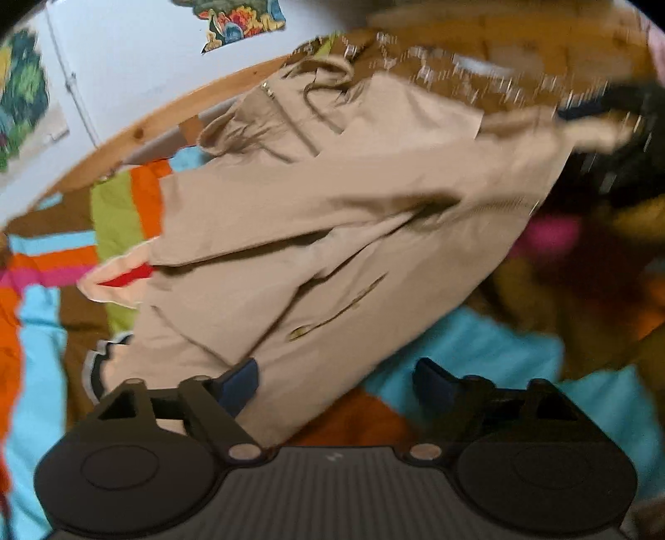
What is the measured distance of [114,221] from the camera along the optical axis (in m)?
0.379

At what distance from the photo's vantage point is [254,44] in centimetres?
56.1

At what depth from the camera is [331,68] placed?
471mm

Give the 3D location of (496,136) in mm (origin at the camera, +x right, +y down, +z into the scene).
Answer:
(211, -201, 332)

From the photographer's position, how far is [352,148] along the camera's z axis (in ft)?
1.370

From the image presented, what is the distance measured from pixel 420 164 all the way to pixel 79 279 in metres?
0.453

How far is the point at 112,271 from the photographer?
1.075 feet

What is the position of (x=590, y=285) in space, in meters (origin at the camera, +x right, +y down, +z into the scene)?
(0.166, -0.001, 0.151)

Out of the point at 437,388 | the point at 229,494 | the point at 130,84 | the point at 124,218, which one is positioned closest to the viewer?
the point at 229,494

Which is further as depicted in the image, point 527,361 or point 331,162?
point 331,162

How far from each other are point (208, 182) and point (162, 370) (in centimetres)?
32.2

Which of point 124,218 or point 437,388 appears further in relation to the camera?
point 124,218

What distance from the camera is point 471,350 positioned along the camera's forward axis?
6.04 inches

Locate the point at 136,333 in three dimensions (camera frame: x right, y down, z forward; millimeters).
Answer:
(-176, 40, 227)

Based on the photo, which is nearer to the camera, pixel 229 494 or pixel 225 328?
pixel 229 494

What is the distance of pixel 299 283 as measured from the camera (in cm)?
22.1

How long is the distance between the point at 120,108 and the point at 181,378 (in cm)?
65.7

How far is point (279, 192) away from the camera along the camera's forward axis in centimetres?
37.8

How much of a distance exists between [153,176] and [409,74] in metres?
0.511

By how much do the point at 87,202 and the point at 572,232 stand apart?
24.80 inches

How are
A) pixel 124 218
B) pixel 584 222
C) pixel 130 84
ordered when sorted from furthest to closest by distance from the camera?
1. pixel 130 84
2. pixel 124 218
3. pixel 584 222

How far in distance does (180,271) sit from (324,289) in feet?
0.596

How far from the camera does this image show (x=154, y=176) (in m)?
0.465
